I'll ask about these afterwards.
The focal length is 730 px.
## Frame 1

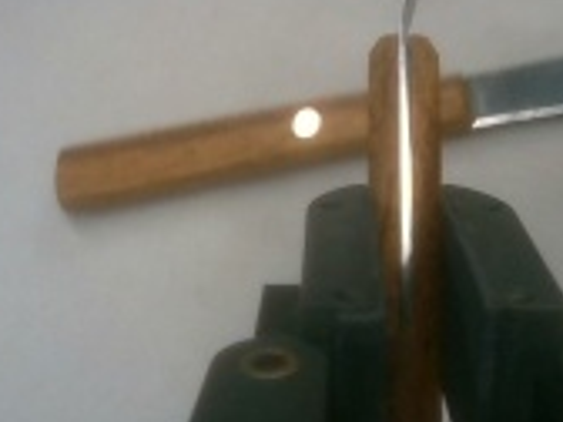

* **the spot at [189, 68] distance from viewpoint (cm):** 19
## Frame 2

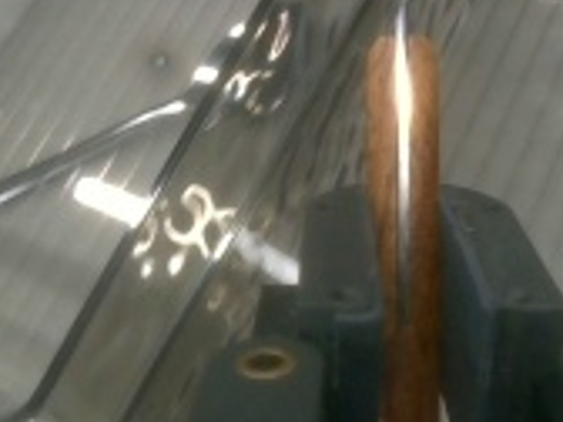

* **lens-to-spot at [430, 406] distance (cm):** 9
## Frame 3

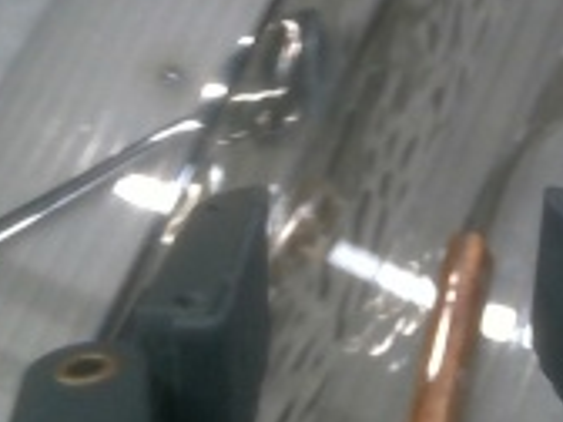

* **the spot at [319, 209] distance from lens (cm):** 16
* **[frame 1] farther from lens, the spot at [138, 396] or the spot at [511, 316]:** spot at [138, 396]
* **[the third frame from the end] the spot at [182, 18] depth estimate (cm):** 20
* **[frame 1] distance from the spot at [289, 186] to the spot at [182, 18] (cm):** 6
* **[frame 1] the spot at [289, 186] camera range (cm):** 17
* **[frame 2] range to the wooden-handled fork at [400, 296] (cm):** 9
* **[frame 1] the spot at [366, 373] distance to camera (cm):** 7
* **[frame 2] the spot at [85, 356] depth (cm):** 16
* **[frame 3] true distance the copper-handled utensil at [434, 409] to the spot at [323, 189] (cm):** 7
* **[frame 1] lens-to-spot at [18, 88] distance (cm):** 20
